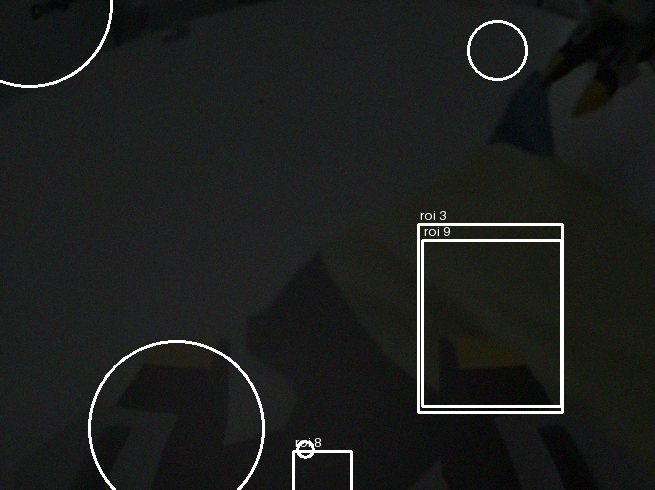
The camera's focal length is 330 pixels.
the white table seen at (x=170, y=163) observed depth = 30.0 centimetres
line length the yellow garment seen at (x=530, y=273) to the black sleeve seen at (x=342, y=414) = 16.3 centimetres
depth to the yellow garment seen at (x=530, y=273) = 21.3 centimetres
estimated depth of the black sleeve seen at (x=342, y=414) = 15.8 centimetres
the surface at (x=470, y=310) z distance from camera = 17.5 centimetres
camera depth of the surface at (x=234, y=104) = 37.6 centimetres
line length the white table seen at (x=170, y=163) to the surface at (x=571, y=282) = 37.4 centimetres
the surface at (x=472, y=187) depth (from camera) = 26.7 centimetres
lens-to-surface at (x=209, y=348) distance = 9.4 centimetres
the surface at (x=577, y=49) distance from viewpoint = 24.1 centimetres
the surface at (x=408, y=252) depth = 21.0 centimetres
